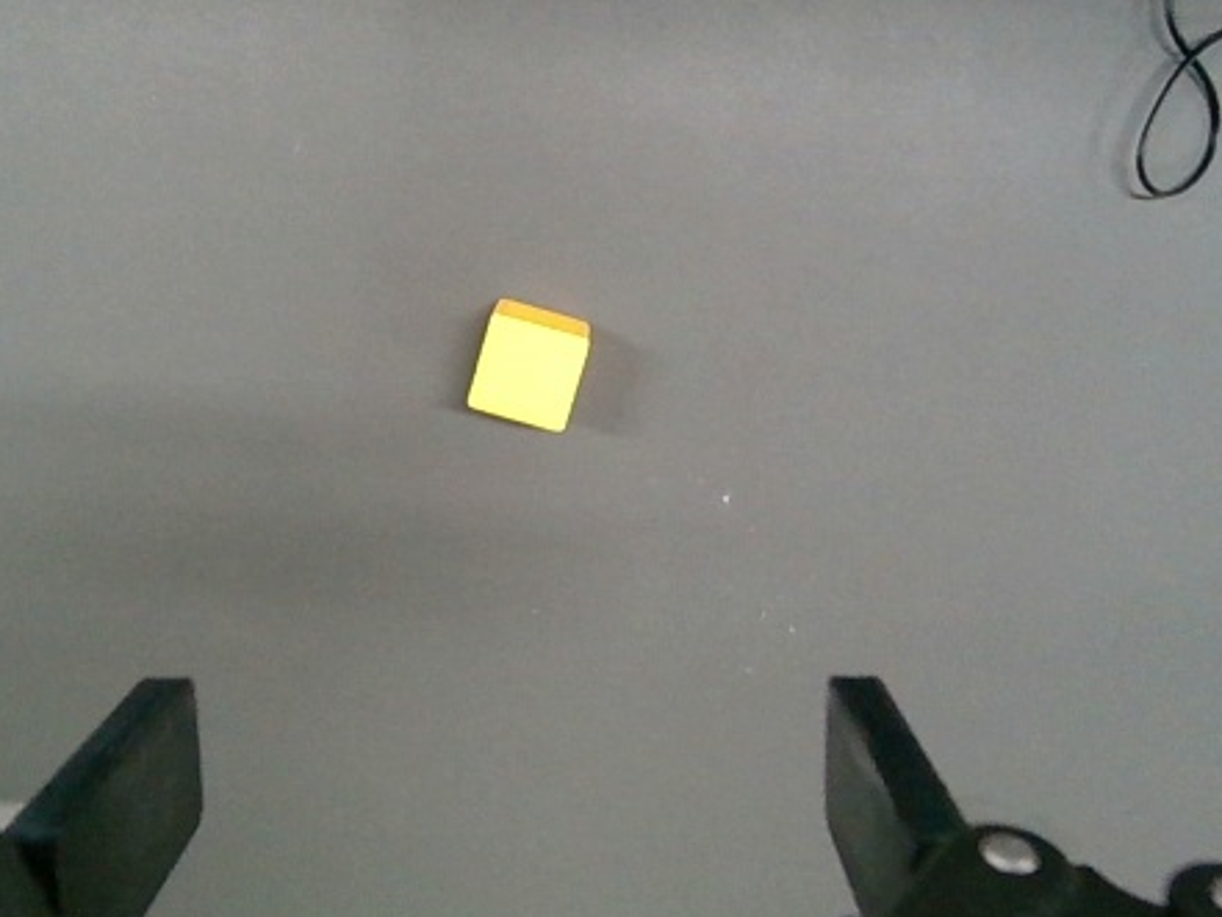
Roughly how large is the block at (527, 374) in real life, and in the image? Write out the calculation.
Actual size ≈ 5.5 cm
Edges: (515, 418), (545, 312)
Size in the image = √((545 - 515)² + (418 - 312)²) = 110 px
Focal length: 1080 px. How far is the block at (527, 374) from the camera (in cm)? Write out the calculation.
Depth = focal length × actual size / size in the image = 1080 × 5.5 / 110 = 54.0 cm
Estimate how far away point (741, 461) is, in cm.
59.1
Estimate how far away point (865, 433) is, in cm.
58.7
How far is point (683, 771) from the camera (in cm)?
62.2
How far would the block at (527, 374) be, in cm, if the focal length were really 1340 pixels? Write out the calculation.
Depth = focal length × actual size / size in the image = 1340 × 5.5 / 110 = 67.0 cm
